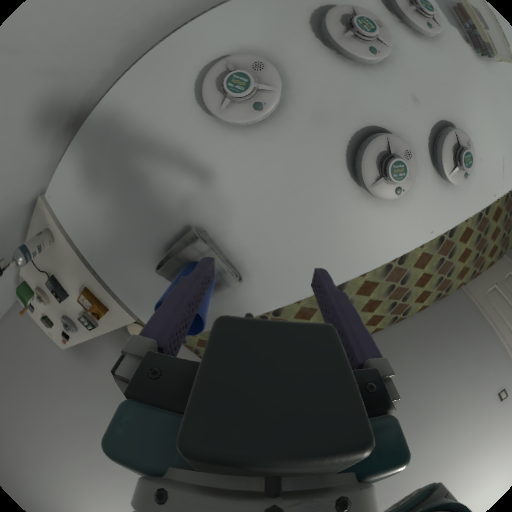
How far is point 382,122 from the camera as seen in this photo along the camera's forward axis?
0.682ft

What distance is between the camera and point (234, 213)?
29.9cm

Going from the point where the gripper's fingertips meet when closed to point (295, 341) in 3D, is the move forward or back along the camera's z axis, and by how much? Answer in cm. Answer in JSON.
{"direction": "back", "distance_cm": 12.6}

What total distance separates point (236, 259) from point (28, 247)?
1.842 feet

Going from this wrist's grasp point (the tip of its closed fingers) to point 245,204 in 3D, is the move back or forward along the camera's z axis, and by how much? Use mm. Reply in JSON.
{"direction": "forward", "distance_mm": 122}

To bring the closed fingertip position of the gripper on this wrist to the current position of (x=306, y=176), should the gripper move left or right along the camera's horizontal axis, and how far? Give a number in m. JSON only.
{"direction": "right", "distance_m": 0.062}

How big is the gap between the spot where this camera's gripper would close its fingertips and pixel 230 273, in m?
0.173

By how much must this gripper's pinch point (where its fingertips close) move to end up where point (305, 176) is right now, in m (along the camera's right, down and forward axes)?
(0.061, -0.121, 0.095)

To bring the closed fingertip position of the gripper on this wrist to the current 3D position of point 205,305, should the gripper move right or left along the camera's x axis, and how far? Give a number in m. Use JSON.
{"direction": "left", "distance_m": 0.074}

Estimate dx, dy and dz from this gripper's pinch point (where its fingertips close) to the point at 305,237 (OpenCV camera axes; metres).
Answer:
(0.069, -0.041, 0.143)

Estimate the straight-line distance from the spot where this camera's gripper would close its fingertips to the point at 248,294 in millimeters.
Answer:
219

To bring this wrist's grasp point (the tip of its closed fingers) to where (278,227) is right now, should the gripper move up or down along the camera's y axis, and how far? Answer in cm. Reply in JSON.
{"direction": "up", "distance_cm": 5.5}

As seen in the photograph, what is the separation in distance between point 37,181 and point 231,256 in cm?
53.9

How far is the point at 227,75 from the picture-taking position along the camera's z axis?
6.57 inches

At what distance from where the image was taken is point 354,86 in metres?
0.188

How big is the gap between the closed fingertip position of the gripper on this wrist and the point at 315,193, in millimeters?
165

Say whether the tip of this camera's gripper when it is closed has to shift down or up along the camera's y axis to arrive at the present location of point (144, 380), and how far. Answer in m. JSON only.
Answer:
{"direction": "down", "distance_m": 0.023}

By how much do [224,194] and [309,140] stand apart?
0.140 metres

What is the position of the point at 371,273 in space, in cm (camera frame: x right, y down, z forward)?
(88.8, 13.4, 142.2)

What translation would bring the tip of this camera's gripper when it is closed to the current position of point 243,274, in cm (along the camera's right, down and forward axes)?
(-2.8, 1.9, 18.7)
